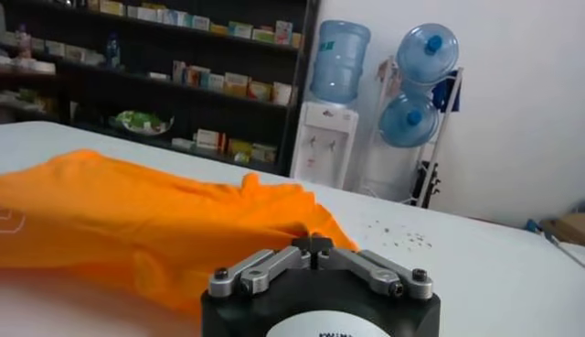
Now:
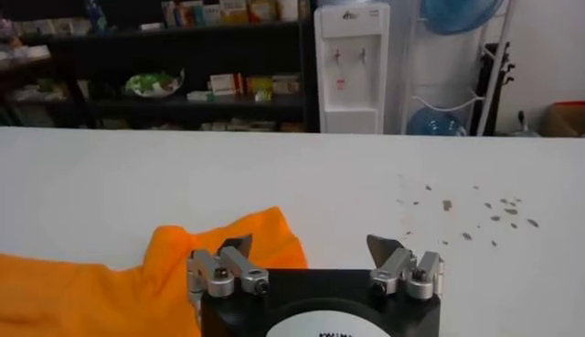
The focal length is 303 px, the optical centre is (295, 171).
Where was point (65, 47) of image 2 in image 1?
[68, 69]
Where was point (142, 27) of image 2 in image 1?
[150, 74]
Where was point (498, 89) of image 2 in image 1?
[428, 197]
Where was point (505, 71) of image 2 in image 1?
[433, 184]
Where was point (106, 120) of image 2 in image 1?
hidden
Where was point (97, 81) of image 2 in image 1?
[86, 105]
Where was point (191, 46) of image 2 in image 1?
[188, 101]
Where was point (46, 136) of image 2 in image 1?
[93, 138]
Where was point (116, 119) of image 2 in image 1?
hidden
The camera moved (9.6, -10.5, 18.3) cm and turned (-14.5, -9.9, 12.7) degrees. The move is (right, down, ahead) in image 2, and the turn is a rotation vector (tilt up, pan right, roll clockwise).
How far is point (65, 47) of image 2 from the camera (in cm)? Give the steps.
In image 1: (68, 69)
Lens distortion: small
Corrected for the turn = (68, 69) rotated by (14.5, 9.9, -12.7) degrees = (100, 41)
Shift in x = 100 - 65 = 35 px
Pixels from centre = 100 - 295 = -195 px
Depth = (focal length * move right - pixels from centre * move ahead) / shift = (303 * 9.6 - (-195) * 18.3) / 35 = (2908.8 - (-3568.5)) / 35 = 6477.3 / 35 = 185.1 cm
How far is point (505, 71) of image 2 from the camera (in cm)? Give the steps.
In image 1: (433, 184)
Lens distortion: small
Corrected for the turn = (433, 184) rotated by (14.5, 9.9, -12.7) degrees = (499, 62)
Shift in y = 62 - 71 = -9 px, too small to triangulate
Estimated depth: about 135.9 cm
